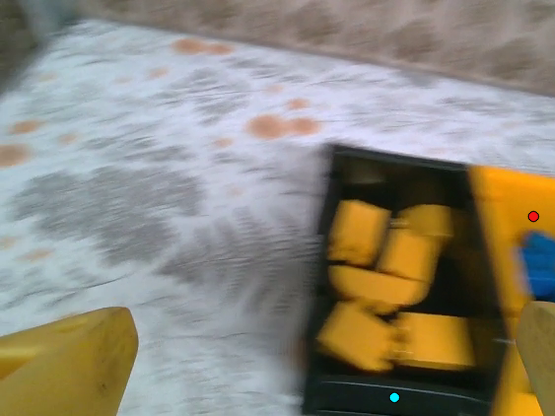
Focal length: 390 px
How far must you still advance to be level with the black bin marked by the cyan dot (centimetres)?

The approach depth from the fingertips to the black bin marked by the cyan dot is about 7.8 centimetres.

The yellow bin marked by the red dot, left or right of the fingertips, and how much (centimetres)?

With respect to the gripper tips, the lateral displacement of the yellow bin marked by the red dot is 18.4 centimetres right.

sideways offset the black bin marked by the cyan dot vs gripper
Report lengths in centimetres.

The sideways correction needed to align the end effector with the black bin marked by the cyan dot is 4.3 centimetres right.

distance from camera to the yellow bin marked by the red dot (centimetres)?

Judging by eye, the yellow bin marked by the red dot is 33.2 centimetres from the camera.

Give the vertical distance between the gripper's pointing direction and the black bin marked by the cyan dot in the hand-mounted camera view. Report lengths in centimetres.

In the gripper's frame, the black bin marked by the cyan dot sits relative to its pointing line, up or down, at 14.1 centimetres down.

